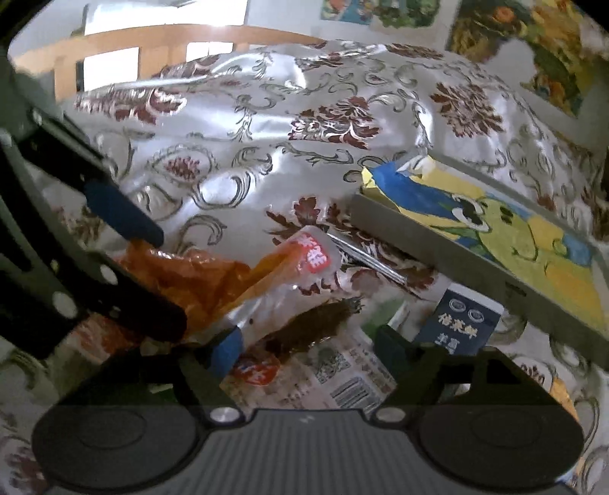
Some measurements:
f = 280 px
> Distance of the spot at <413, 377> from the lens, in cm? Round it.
approximately 7 cm
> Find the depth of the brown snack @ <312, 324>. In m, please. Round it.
approximately 0.15 m
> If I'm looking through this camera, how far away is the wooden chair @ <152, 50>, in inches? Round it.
approximately 16 in
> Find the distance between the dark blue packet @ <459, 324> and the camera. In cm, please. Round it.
approximately 16 cm
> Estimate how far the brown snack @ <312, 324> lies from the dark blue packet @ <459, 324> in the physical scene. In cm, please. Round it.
approximately 9 cm
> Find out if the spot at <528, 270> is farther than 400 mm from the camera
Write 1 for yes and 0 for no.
0
